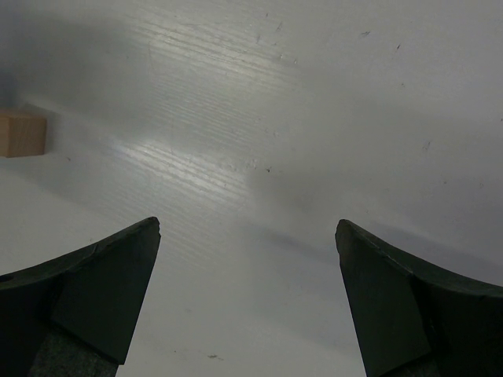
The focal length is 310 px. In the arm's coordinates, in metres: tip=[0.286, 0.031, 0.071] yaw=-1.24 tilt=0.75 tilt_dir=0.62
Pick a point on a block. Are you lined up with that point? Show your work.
Block: at (23, 129)
Going straight down, the gripper lands at: (274, 200)
Error right in the picture ≈ -0.188 m
Error up in the picture ≈ 0.048 m
Picture right, in the arm's axes = (cos(yaw), sin(yaw)) = (cos(-1.24), sin(-1.24)) = (0.325, -0.946)
Picture up, in the arm's axes = (-sin(yaw), cos(yaw)) = (0.946, 0.325)
Move = error right × picture right + error up × picture up = -0.188 × (0.325, -0.946) + 0.048 × (0.946, 0.325) = (-0.016, 0.193) m
Target = tip + move = (0.286, 0.031) + (-0.016, 0.193) = (0.270, 0.224) m
Distance to move = √((-0.016)² + 0.193²) = 0.194 m
Lined up (within 0.02 m)? 0.194 ≥ 0.02, so no
